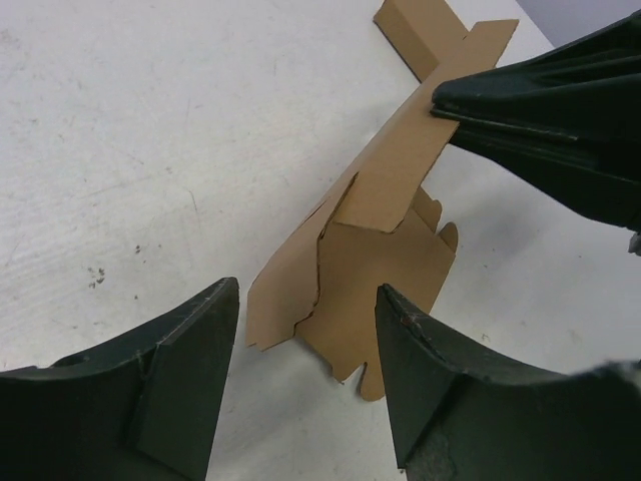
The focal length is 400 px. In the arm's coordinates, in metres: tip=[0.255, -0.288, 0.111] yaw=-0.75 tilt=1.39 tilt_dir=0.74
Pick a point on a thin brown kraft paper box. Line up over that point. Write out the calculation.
Thin brown kraft paper box: pixel (408, 258)
Going straight down, the gripper lands at: (250, 343)
Offset right in the image ~ 0.112 m
Offset up in the image ~ 0.074 m
Image right, in the arm's axes = (cos(yaw), sin(yaw)) = (cos(-0.75), sin(-0.75)) = (0.732, -0.682)
Image up, in the arm's axes = (-sin(yaw), cos(yaw)) = (0.682, 0.732)
Move = offset right * image right + offset up * image up = 0.112 * (0.732, -0.682) + 0.074 * (0.682, 0.732) = (0.132, -0.022) m
Goal = tip + move = (0.255, -0.288) + (0.132, -0.022) = (0.387, -0.310) m
Distance to move = sqrt(0.132**2 + (-0.022)**2) = 0.134 m
Lined up before moving (within 0.02 m)? 0.134 >= 0.02, so no
